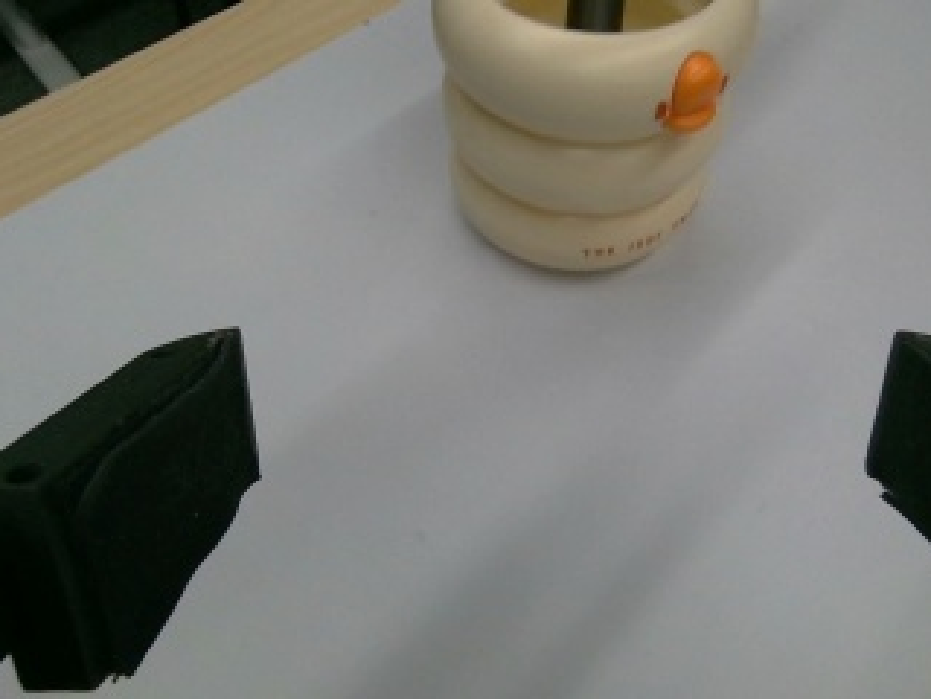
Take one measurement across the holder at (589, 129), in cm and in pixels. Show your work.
True span: about 9.0 cm
Opposite edges: (449, 136), (720, 136)
Span in the image = 720 - 449 = 271 px
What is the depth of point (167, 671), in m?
0.183
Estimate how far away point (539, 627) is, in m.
0.188
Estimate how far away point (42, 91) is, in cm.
134.5
